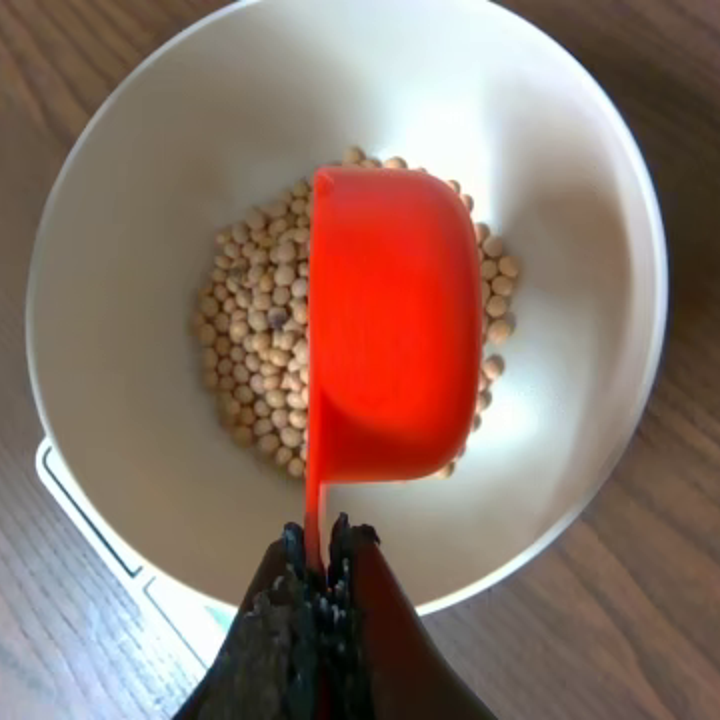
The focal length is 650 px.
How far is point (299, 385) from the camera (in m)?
0.219
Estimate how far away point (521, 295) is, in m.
0.205
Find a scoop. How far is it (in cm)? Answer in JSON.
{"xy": [397, 311], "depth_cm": 9.5}
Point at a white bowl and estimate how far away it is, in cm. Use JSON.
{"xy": [433, 81], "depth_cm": 18.9}
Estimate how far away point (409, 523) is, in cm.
19.2
